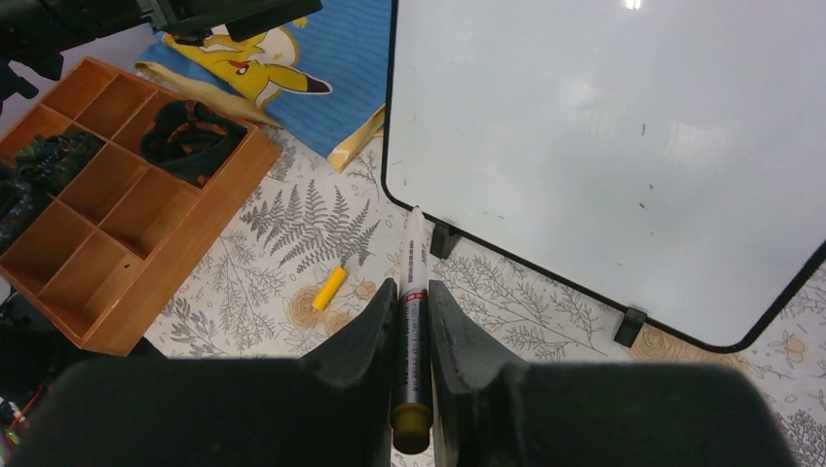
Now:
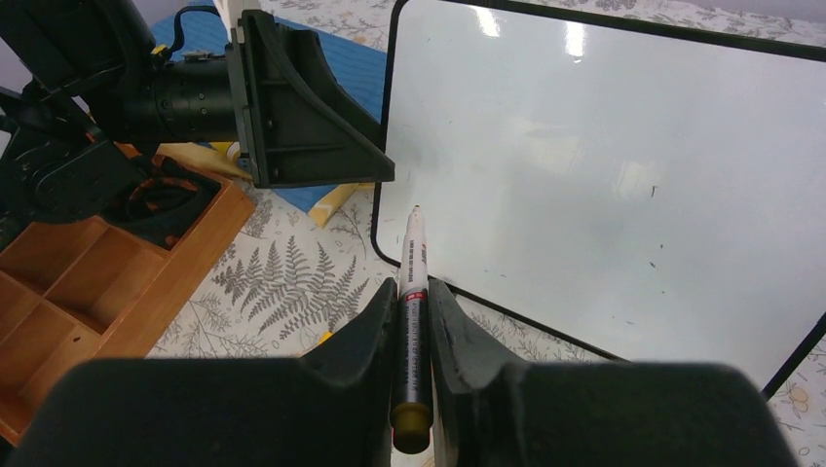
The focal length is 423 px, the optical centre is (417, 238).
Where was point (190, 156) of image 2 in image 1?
[222, 103]
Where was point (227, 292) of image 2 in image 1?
[253, 229]
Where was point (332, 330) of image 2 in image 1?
[344, 267]
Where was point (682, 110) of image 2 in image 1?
[673, 43]
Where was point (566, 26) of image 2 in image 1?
out of view
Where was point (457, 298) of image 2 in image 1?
[461, 240]
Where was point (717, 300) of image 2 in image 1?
[705, 241]
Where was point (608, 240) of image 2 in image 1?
[599, 181]
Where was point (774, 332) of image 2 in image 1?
[761, 274]
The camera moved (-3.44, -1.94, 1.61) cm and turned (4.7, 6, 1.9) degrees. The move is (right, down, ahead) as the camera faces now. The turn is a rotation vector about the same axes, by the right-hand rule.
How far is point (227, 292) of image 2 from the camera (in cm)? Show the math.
Same point in image 1: (253, 229)
Lens distortion: small
Without the rotation = (253, 229) rotated by (-4.7, -6, -1.9) degrees = (200, 271)
Parallax in x = 200 - 227 = -27 px
Pixels from centre = 200 - 417 = -217 px
Depth = (focal length × move right - pixels from centre × move ahead) / parallax = (423 × (-3.44) - (-217) × 1.61) / (-27) = (-1455.12 - (-349.37)) / (-27) = -1105.75 / (-27) = 41.0 cm
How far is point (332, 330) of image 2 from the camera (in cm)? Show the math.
Same point in image 1: (344, 267)
Lens distortion: small
Without the rotation = (344, 267) rotated by (-4.7, -6, -1.9) degrees = (298, 307)
Parallax in x = 298 - 332 = -34 px
Pixels from centre = 298 - 417 = -119 px
Depth = (focal length × move right - pixels from centre × move ahead) / parallax = (423 × (-3.44) - (-119) × 1.61) / (-34) = (-1455.12 - (-191.59)) / (-34) = -1263.53 / (-34) = 37.2 cm
